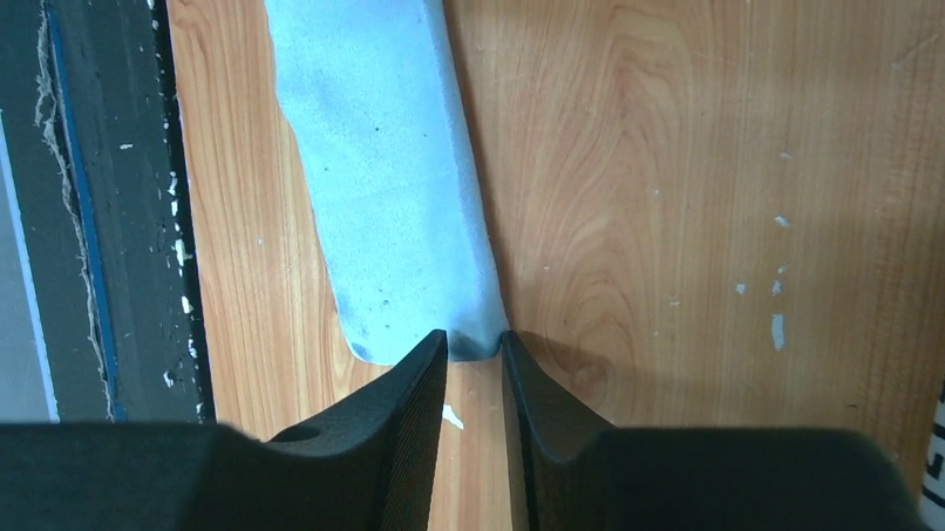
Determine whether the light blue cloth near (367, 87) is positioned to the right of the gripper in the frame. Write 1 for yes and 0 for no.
0

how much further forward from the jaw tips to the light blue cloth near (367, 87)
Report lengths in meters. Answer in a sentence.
In the pointing direction, the distance still to close between the jaws and the light blue cloth near (367, 87) is 0.064 meters.

